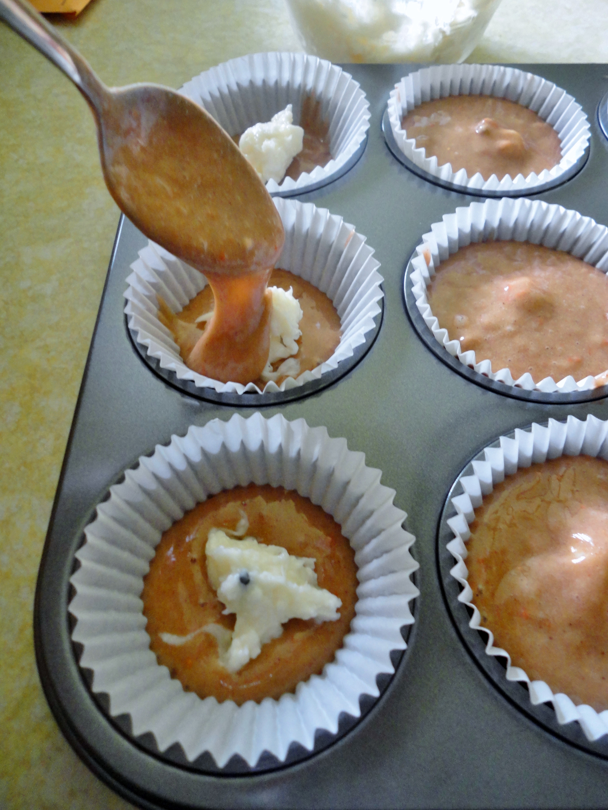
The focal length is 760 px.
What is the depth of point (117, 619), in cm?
14.3
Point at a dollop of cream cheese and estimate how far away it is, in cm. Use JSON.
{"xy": [262, 593], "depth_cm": 14.1}
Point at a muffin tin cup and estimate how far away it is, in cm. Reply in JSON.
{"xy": [135, 552], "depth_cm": 15.2}
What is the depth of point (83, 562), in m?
0.14
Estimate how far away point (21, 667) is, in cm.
15.3
